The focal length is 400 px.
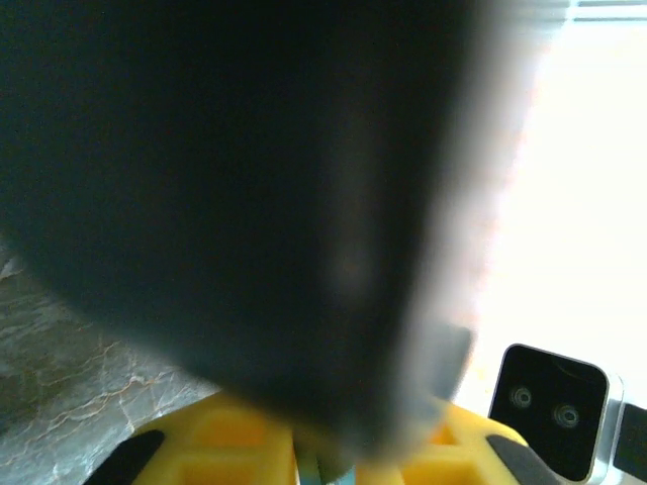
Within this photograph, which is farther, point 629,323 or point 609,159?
point 609,159

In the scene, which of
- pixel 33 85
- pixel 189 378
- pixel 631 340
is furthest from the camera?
pixel 631 340

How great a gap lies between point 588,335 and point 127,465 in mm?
623

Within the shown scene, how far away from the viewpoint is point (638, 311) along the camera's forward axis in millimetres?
514

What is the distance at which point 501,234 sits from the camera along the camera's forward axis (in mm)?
594

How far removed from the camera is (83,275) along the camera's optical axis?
0.262ft

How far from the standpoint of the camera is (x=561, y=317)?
54.7cm

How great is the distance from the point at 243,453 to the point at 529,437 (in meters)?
0.140

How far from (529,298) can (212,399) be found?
0.589m

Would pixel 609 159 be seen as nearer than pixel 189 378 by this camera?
No

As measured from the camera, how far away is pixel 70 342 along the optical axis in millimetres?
82

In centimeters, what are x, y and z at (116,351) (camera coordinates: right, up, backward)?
(-4.8, -2.6, -9.4)

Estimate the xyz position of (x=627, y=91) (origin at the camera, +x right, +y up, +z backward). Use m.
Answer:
(0.437, 0.215, -0.557)

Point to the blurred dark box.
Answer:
(233, 182)

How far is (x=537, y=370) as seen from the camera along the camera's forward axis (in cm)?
15.9

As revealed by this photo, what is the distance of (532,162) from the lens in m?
0.593

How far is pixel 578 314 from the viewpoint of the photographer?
0.539 meters
